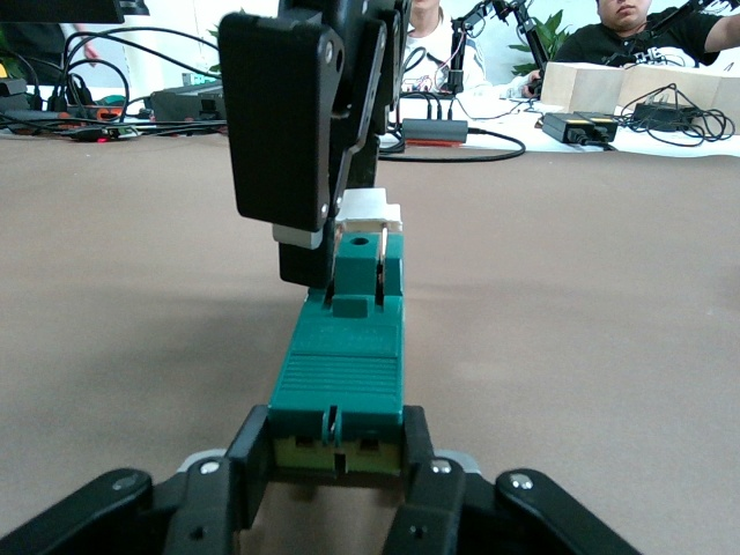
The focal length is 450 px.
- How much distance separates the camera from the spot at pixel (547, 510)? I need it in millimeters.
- 98 millimeters
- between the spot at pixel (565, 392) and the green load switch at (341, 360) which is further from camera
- the spot at pixel (565, 392)
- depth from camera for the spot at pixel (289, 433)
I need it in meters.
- 0.14 meters
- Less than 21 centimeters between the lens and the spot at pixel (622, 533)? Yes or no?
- yes
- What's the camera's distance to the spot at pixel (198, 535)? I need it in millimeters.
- 84 millimeters
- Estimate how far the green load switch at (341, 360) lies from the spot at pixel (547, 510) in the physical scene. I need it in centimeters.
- 8 centimeters
